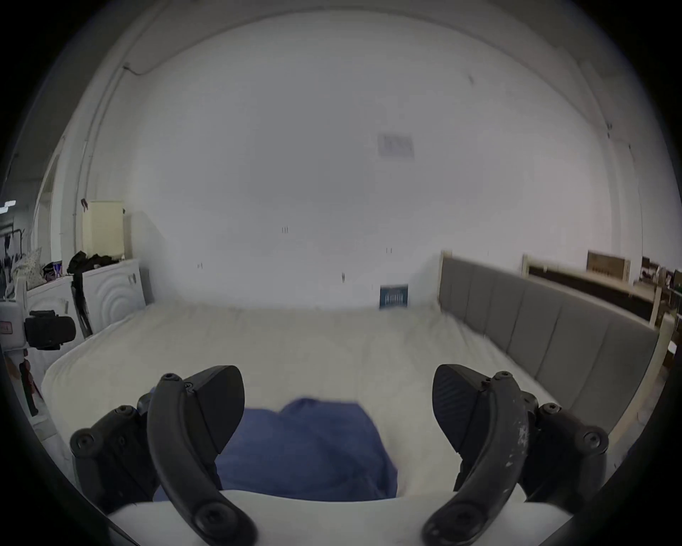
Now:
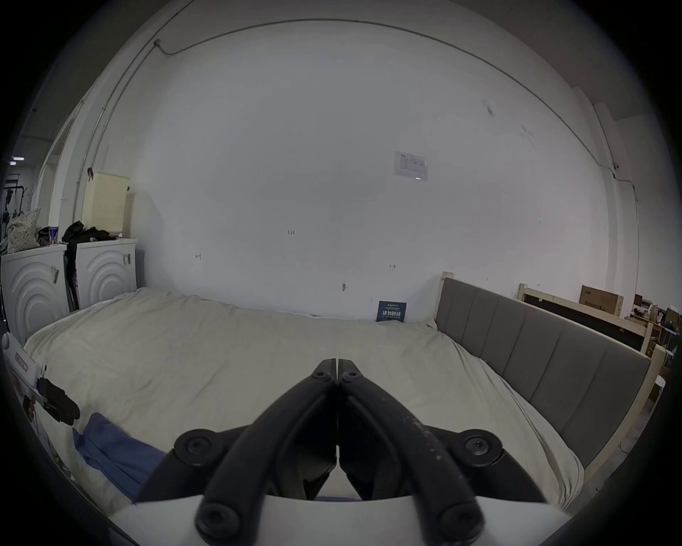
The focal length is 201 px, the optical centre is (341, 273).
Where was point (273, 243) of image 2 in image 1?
[269, 243]
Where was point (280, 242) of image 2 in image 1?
[275, 241]
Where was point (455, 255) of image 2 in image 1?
[452, 232]
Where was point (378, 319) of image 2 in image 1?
[381, 305]
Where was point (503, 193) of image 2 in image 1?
[495, 164]
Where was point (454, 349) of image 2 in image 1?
[457, 329]
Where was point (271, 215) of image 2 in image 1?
[263, 217]
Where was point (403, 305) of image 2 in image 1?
[404, 289]
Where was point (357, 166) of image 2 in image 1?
[341, 156]
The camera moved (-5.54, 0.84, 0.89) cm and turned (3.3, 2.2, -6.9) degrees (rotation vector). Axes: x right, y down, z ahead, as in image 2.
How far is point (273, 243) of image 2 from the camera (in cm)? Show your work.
Same point in image 1: (269, 243)
Lens distortion: small
Without the rotation = (269, 243) rotated by (-3.3, -2.2, 6.9) degrees = (264, 245)
Parallax in x = 264 - 273 = -9 px, too small to triangulate
Depth ≈ 113.4 cm
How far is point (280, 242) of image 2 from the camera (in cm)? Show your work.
Same point in image 1: (275, 241)
Lens distortion: small
Without the rotation = (275, 241) rotated by (-3.3, -2.2, 6.9) degrees = (271, 244)
Parallax in x = 271 - 280 = -9 px, too small to triangulate
Depth ≈ 113.4 cm
